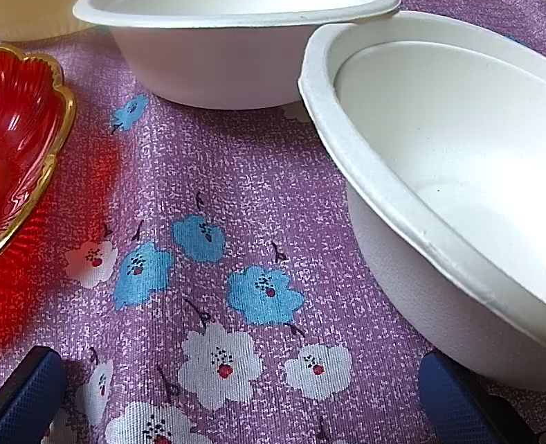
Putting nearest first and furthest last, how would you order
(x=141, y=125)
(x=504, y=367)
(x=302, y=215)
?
(x=504, y=367), (x=302, y=215), (x=141, y=125)

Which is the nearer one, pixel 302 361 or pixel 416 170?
pixel 302 361

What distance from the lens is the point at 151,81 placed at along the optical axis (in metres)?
0.15

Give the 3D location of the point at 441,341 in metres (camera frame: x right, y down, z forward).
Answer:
(0.039, 0.027, 0.090)

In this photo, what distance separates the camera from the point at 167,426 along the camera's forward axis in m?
0.09

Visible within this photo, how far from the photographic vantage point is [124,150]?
0.15 m

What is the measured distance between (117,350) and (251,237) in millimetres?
56

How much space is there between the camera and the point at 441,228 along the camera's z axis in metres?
0.07

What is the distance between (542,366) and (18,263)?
0.488 ft

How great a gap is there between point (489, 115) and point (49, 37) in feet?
0.71

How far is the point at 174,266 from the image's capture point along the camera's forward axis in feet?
0.38

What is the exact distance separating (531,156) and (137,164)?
15.0 cm

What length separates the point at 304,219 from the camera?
5.60 inches

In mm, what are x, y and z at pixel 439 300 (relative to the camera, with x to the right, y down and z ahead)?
(32, 15, 77)

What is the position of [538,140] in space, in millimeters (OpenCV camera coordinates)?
(103, -32, 140)

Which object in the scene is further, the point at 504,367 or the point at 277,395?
the point at 277,395

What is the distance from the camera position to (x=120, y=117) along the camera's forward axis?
0.17 metres

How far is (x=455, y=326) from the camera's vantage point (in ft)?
0.26

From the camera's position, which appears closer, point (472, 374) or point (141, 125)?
point (472, 374)

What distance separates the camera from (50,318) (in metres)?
0.11

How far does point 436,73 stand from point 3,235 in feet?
0.49

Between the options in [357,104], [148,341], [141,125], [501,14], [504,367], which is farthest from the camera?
[501,14]

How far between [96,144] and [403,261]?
12.9 centimetres
